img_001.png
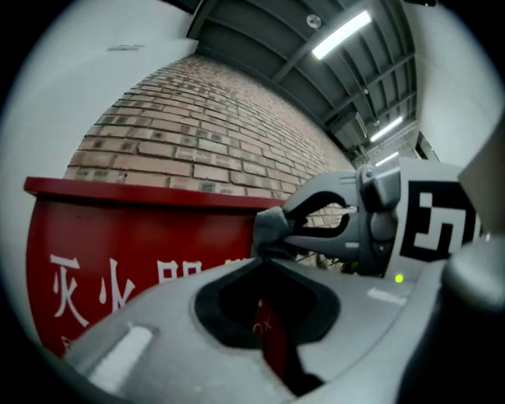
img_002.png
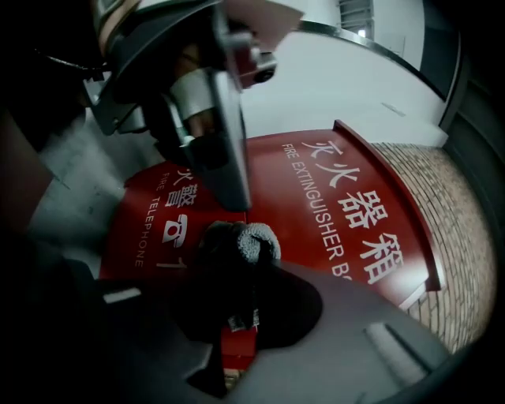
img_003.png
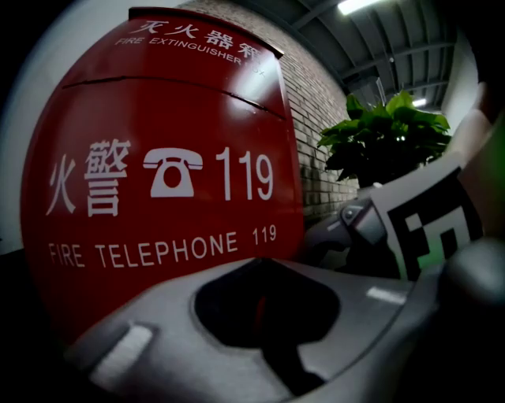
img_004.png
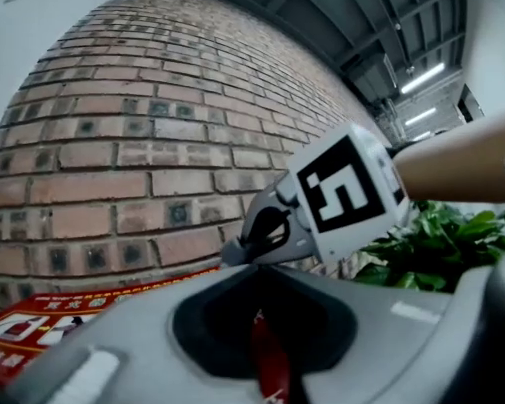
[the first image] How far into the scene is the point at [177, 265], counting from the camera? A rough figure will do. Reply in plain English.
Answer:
It's roughly 8 centimetres from the lens.
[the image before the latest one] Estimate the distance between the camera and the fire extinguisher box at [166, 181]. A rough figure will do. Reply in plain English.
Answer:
Estimated at 8 centimetres.
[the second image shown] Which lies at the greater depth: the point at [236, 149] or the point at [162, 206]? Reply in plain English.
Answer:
The point at [162, 206] is the more distant one.
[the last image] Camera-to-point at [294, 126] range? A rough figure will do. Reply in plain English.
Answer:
Somewhere near 53 centimetres.
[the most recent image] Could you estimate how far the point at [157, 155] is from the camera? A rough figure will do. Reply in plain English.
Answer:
The camera is 25 centimetres from the point at [157, 155].
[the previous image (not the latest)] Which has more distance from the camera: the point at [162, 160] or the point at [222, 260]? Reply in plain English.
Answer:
It's the point at [222, 260].
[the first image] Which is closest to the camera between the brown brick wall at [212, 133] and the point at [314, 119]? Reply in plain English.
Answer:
The brown brick wall at [212, 133] is closer.
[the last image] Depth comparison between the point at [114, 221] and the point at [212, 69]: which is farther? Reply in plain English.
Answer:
The point at [212, 69], I'd say.
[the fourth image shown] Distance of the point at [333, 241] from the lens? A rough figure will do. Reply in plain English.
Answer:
The camera is 9 centimetres from the point at [333, 241].
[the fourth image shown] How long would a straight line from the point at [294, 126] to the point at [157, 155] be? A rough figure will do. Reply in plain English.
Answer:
I'd say 49 centimetres.
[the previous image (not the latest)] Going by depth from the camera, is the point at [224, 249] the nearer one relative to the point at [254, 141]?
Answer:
Yes.
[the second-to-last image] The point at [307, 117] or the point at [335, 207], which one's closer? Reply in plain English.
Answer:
The closer one is the point at [307, 117].
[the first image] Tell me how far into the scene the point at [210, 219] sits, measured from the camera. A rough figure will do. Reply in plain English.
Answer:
12 centimetres, roughly.
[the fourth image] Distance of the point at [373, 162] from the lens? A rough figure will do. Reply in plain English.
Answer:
Depth: 7 centimetres.
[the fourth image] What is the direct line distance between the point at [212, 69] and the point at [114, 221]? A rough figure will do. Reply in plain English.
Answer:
The distance is about 50 centimetres.
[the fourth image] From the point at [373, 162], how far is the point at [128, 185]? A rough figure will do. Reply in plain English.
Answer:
I'd say 32 centimetres.
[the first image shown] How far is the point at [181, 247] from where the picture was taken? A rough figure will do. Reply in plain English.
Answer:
It's roughly 9 centimetres from the lens.
